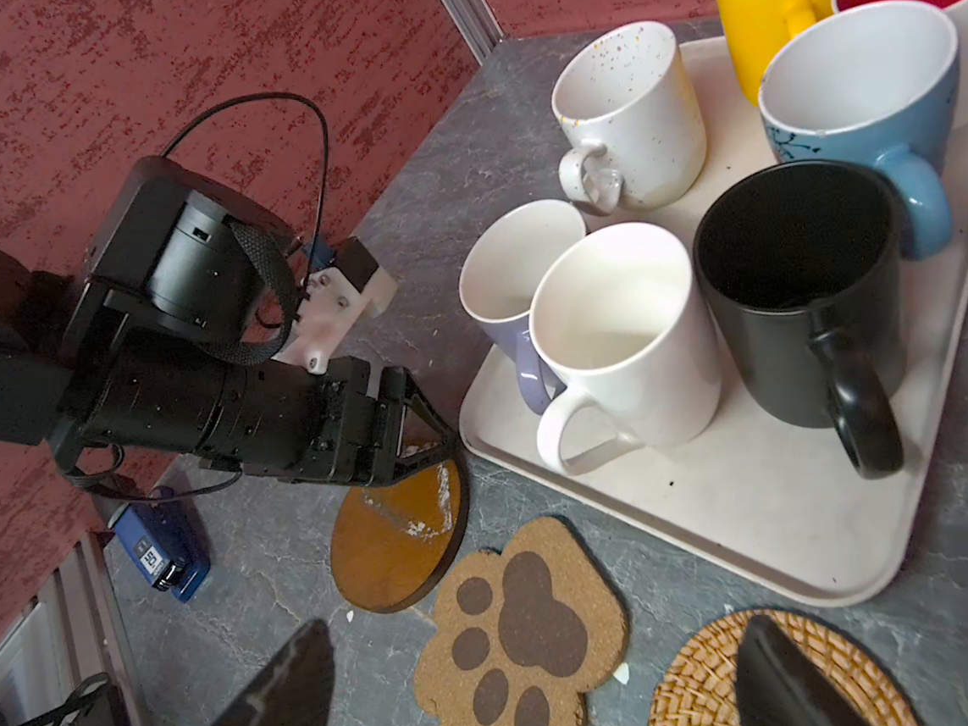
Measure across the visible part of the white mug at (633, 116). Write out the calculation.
Real span ~ 9.3 cm
Edge pixels: (560, 125), (698, 109)
Span in the image = sqrt((698 - 560)**2 + (125 - 109)**2) = 139 px
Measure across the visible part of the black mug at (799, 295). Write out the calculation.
Real span ~ 11.9 cm
Edge pixels: (796, 162), (802, 426)
Span in the image = sqrt((802 - 796)**2 + (426 - 162)**2) = 264 px
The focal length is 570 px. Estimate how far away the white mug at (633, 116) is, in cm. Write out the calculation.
Distance = focal length * real span / span in the image = 570 * 9.3 / 139 = 38.1 cm
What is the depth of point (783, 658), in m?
0.080
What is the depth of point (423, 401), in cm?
35.5
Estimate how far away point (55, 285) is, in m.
0.274
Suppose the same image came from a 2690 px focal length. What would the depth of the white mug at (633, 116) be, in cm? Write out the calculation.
Distance = focal length * real span / span in the image = 2690 * 9.3 / 139 = 180.0 cm
